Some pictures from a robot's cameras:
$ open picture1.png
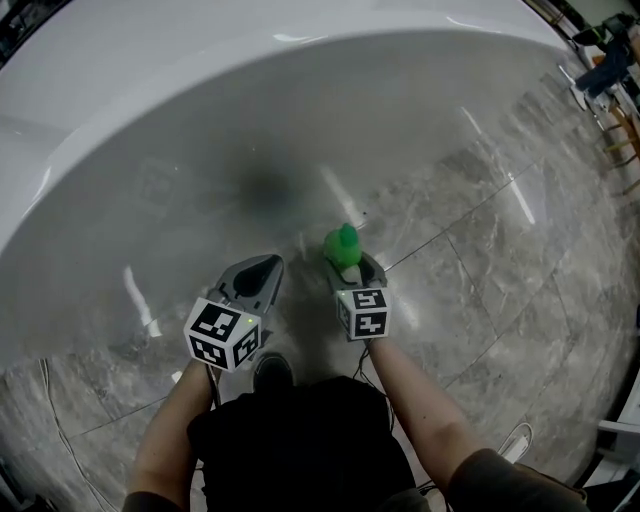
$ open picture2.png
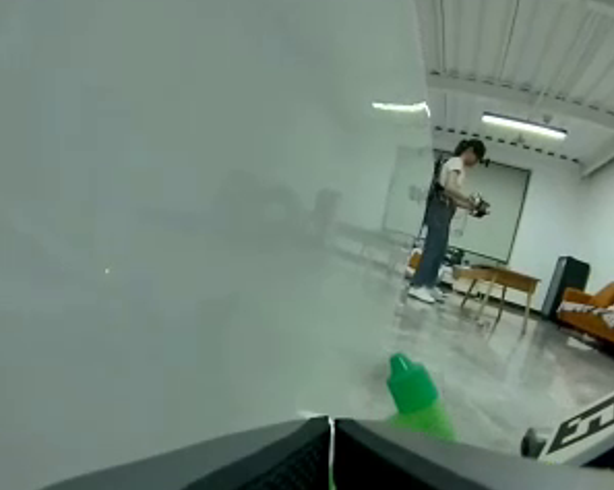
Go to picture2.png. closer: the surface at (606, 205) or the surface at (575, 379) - The surface at (575, 379).
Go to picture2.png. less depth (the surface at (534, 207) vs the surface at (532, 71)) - The surface at (532, 71).
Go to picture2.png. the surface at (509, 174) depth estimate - 519cm.
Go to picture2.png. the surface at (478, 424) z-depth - 58cm.
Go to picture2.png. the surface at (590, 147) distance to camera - 396cm.
